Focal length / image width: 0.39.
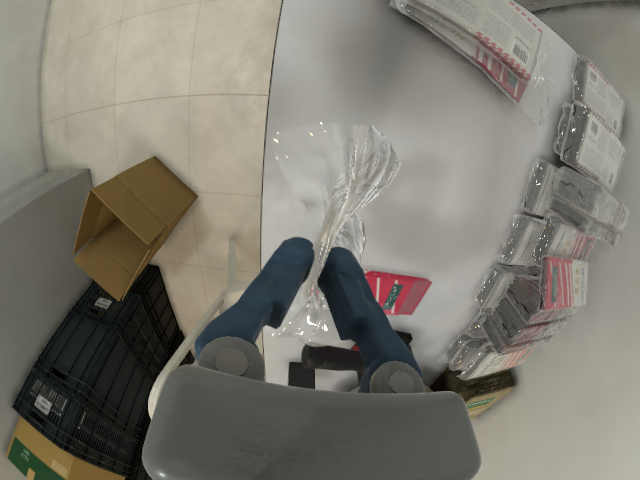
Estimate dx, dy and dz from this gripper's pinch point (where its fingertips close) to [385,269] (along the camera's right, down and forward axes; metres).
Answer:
(0.109, 0.038, 0.276)

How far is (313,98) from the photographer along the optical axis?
0.265 meters

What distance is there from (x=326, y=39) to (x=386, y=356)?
0.311 metres

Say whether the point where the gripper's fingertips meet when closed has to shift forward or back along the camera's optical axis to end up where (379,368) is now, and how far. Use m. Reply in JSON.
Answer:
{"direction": "back", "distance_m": 0.054}

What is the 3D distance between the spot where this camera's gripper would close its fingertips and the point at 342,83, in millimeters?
238

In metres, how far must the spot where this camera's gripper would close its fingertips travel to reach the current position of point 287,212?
0.228

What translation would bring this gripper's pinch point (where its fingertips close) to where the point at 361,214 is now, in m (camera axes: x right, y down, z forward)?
(0.060, -0.046, 0.224)

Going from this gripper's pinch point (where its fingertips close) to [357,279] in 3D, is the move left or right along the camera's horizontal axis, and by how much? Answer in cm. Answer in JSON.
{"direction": "right", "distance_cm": 1.8}

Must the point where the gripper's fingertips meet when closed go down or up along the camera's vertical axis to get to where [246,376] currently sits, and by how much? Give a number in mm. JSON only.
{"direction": "down", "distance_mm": 25}

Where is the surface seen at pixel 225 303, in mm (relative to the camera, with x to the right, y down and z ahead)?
(-348, 234, 859)

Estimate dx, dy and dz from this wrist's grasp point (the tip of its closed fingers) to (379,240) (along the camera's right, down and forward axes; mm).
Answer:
(91, -9, 247)

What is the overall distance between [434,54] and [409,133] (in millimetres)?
115

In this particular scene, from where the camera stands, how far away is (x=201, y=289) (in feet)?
4.585

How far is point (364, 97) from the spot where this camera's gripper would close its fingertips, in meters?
0.237

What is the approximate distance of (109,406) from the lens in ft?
2.233

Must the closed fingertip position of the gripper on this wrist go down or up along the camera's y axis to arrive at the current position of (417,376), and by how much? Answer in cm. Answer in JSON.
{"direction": "down", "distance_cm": 3.4}

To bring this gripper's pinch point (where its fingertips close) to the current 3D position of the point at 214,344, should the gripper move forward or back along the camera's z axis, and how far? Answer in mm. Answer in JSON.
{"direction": "back", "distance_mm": 62}

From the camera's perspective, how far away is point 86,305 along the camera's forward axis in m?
0.897

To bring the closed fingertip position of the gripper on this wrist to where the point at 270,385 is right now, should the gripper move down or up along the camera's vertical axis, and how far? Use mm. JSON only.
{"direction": "down", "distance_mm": 19}

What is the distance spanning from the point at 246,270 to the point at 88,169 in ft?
3.698
